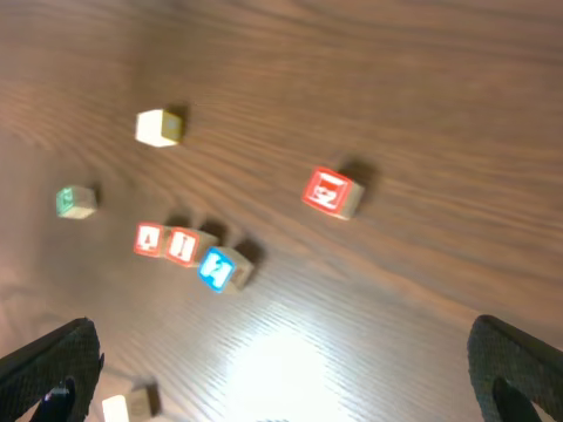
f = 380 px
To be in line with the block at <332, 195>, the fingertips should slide 39 mm to the right.
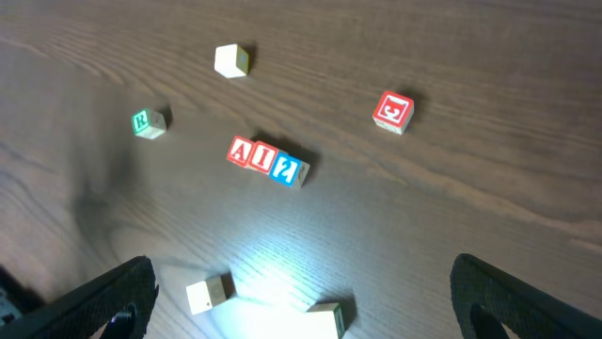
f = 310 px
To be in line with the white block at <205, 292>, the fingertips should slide 107 mm to the left.
